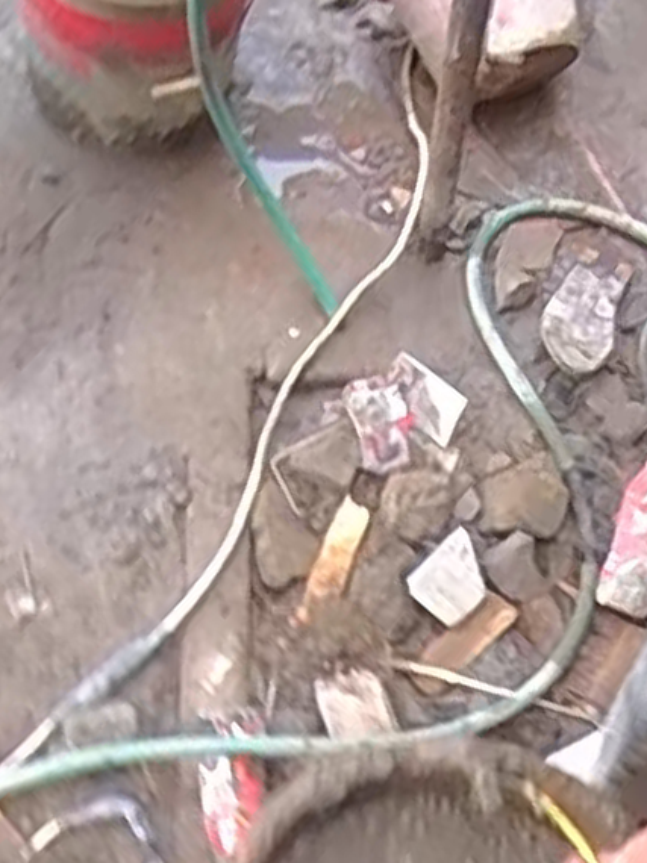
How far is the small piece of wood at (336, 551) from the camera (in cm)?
126.0
